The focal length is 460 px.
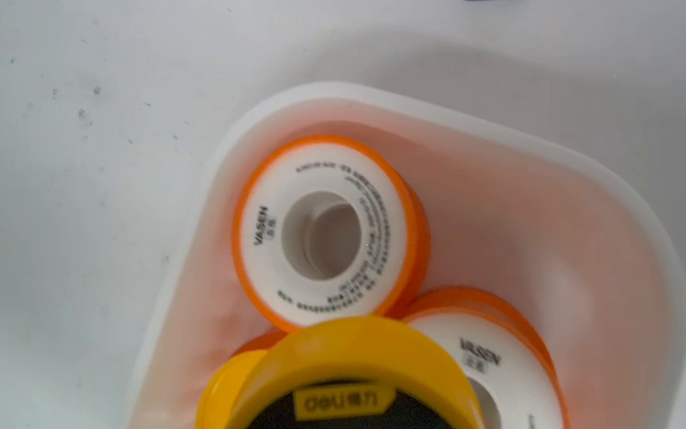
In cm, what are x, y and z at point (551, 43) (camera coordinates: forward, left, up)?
(21.1, -9.6, 7.3)

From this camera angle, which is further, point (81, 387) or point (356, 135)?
point (81, 387)

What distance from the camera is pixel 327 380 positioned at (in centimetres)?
7.8

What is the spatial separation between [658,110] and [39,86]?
1.046 feet

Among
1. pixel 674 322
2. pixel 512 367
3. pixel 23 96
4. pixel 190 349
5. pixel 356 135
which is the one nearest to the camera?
pixel 674 322

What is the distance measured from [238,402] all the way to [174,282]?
0.10 m

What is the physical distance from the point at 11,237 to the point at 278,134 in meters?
0.19

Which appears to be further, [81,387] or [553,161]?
[81,387]

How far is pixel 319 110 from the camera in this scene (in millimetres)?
170

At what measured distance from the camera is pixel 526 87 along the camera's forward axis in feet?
0.69

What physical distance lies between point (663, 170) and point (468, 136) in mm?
104

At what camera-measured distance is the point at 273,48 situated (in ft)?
0.78

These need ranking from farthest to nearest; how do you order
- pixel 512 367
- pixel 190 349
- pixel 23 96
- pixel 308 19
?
pixel 23 96, pixel 308 19, pixel 190 349, pixel 512 367

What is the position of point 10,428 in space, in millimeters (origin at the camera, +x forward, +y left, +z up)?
(252, 178, -106)

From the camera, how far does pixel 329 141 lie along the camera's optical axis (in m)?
0.17

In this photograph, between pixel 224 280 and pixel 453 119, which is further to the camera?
pixel 224 280

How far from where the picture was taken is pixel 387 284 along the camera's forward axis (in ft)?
0.54

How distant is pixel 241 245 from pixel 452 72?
124 mm

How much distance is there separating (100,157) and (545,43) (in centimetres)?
23.4

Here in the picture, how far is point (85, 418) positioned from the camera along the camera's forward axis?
243 millimetres

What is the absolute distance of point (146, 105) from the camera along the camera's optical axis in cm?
25.1

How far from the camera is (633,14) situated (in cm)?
20.5

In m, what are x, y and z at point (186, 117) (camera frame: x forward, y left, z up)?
(0.246, 0.083, 0.049)
